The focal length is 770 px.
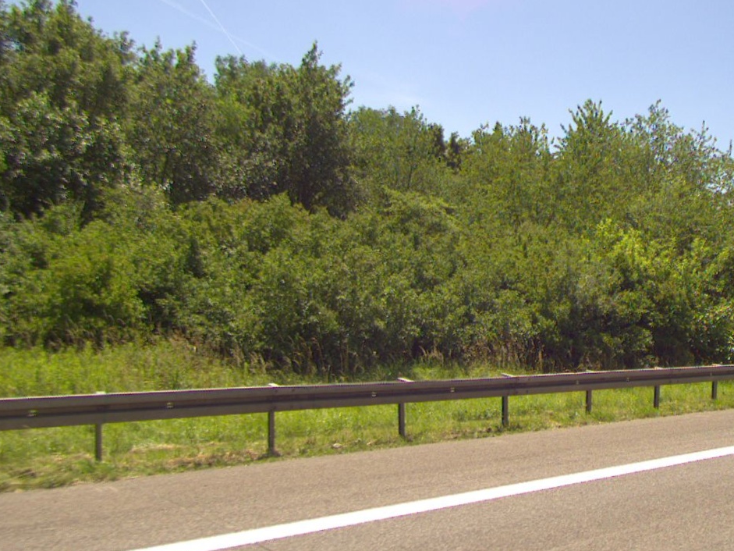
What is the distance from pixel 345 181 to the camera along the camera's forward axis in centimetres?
3026

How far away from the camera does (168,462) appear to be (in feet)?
28.9

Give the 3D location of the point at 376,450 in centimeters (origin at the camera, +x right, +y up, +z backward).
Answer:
(12, -201, -920)

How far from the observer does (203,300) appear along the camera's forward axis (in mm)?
16973

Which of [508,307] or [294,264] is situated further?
[508,307]

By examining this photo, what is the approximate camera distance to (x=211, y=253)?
19.0m

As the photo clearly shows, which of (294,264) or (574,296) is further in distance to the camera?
(574,296)

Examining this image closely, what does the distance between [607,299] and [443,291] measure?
4.32 metres

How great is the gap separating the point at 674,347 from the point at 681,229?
16.6 feet

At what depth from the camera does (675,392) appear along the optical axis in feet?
55.1

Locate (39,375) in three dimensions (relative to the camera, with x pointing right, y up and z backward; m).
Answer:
(-4.89, -1.48, -12.51)

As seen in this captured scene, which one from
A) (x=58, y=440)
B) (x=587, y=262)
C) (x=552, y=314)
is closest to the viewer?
(x=58, y=440)

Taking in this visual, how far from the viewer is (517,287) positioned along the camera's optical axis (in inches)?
833

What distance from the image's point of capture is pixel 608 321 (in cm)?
2066

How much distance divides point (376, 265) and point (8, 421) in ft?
33.6

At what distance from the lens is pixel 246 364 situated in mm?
14484

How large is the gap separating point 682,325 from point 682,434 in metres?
11.5

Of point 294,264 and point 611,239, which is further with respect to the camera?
point 611,239

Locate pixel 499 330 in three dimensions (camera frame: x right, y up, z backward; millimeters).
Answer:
(3304, -1310, -18939)

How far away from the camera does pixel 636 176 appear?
2920 cm

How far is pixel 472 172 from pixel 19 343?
96.0 feet

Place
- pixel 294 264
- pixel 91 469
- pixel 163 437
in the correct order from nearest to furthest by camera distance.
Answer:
pixel 91 469 → pixel 163 437 → pixel 294 264

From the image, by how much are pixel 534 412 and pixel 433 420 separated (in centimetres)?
190
